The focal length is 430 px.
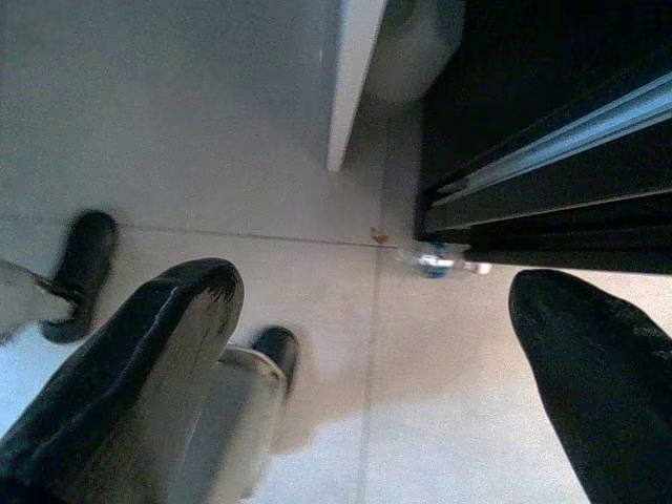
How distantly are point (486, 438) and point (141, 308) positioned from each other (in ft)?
2.23

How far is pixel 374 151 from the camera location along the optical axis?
0.63 meters

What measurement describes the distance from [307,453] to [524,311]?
608mm

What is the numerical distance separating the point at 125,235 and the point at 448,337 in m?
0.50

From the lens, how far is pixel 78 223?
1.921 feet

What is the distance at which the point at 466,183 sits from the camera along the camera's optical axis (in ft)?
1.44

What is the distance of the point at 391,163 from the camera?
2.073ft

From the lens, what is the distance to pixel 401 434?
0.63 meters

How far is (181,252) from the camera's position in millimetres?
609

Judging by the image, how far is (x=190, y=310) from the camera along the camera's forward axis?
74mm

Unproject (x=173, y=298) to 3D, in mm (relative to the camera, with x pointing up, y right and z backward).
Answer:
(-9, -28, -72)

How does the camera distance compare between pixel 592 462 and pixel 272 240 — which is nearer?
pixel 592 462

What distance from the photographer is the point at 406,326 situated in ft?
2.07

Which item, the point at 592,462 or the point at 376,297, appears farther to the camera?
the point at 376,297

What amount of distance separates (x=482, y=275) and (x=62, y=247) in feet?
1.98

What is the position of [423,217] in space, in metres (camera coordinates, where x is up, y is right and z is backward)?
(0.042, 0.123, -0.595)

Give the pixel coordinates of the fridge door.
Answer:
[353, 84]
